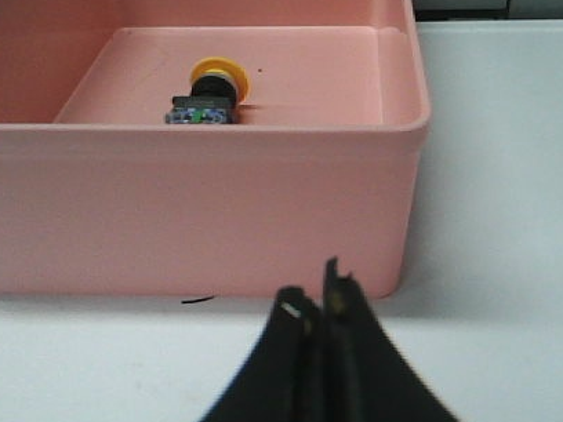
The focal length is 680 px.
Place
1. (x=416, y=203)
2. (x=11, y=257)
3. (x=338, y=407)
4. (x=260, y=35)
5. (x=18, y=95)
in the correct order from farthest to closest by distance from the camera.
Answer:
(x=260, y=35) > (x=18, y=95) > (x=416, y=203) > (x=11, y=257) > (x=338, y=407)

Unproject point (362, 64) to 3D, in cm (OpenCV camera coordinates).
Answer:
(6.0, -11.0, 50.0)

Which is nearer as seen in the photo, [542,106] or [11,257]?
[11,257]

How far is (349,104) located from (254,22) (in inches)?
5.68

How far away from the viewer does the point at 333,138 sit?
25.4cm

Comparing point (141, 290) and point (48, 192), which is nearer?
point (48, 192)

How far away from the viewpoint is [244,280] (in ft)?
1.040

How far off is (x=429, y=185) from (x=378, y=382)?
1.040 ft

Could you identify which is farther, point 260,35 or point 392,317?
point 260,35

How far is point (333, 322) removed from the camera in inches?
3.90

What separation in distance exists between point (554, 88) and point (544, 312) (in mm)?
213

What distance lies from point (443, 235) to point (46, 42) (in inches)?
11.12

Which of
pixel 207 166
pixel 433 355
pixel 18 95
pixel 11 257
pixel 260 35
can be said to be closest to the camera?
pixel 207 166

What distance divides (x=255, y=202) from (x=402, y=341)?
0.091 meters

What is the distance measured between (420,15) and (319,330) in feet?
1.702

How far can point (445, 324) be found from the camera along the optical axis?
30.9cm

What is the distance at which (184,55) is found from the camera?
0.522m

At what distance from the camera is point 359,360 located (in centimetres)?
8.8

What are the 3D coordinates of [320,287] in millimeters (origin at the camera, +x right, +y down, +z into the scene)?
(18, 35, 315)

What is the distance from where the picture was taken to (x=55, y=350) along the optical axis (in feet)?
1.028

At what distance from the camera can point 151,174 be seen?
274 millimetres

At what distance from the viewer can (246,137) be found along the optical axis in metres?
0.257

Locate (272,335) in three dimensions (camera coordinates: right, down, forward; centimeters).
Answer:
(-0.1, 1.7, 9.5)
